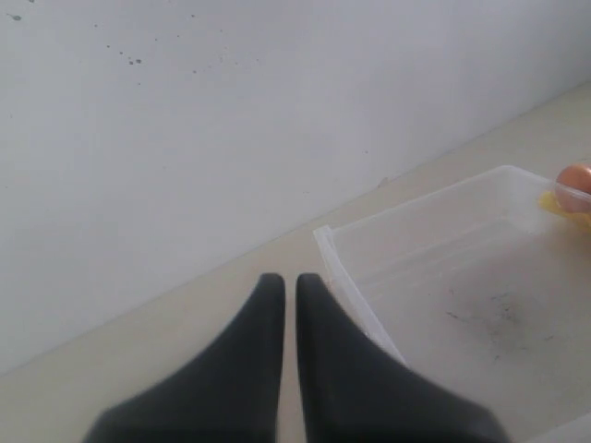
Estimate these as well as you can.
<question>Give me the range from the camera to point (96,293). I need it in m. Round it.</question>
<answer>0.64 meters.</answer>
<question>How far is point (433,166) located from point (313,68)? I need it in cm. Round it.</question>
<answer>26 centimeters.</answer>
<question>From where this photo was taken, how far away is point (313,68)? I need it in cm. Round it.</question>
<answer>61 centimeters.</answer>
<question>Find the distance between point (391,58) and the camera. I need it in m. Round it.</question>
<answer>0.64 meters.</answer>
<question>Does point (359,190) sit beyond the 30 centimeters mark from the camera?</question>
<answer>Yes.</answer>
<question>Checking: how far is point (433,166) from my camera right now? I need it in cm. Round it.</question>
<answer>72 centimeters.</answer>
